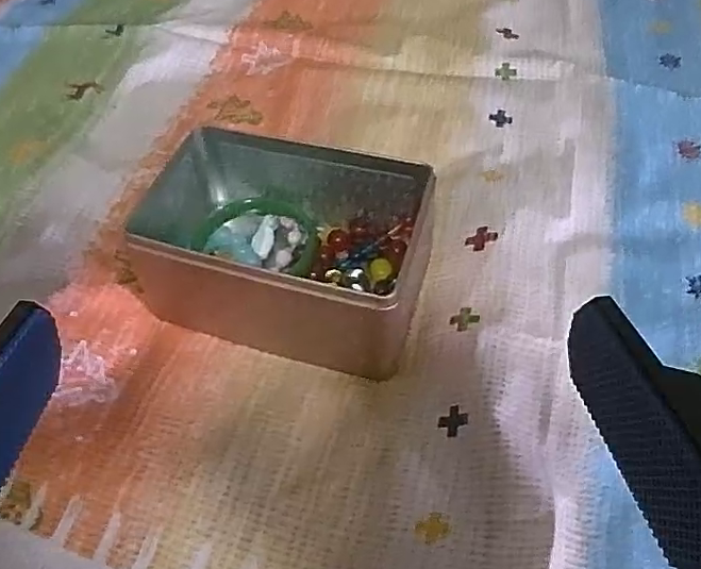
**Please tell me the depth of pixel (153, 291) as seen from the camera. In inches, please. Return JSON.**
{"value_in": 13}

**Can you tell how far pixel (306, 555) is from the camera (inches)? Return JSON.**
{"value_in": 11}

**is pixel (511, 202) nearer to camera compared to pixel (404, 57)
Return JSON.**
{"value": true}

